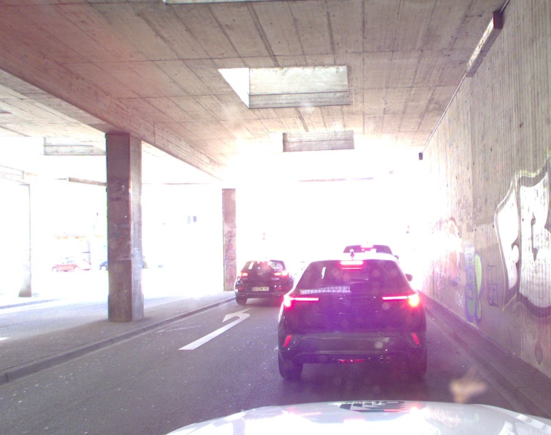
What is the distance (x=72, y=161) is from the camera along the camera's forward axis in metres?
15.7

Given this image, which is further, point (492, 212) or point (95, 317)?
point (95, 317)

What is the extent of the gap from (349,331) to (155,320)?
6.31 m

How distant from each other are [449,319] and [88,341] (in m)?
6.63

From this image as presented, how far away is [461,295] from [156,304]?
9528 mm

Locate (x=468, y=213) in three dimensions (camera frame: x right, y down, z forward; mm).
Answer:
(3770, -101, 7124)

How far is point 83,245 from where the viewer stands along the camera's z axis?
2202 inches

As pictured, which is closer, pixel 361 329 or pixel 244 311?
pixel 361 329

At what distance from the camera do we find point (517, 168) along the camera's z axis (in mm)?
4731

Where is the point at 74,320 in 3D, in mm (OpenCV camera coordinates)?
(-4590, 2495, 10668)

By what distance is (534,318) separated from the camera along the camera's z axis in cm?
411

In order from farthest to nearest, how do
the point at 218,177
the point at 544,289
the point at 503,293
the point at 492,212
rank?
the point at 218,177 > the point at 492,212 > the point at 503,293 > the point at 544,289

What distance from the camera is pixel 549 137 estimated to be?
383 cm

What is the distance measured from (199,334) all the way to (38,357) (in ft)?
7.90

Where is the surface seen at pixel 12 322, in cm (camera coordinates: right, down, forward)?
(-612, 259, 1112)

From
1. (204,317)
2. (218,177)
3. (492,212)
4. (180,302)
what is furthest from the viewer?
(218,177)

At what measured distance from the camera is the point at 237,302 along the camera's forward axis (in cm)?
1283

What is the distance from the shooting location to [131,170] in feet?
31.6

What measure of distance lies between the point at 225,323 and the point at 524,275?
6.42 meters

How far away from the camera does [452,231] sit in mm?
8546

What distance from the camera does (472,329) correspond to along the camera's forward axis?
6.46m

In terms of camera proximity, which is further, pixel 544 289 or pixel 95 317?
pixel 95 317

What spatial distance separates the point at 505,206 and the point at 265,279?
25.3ft
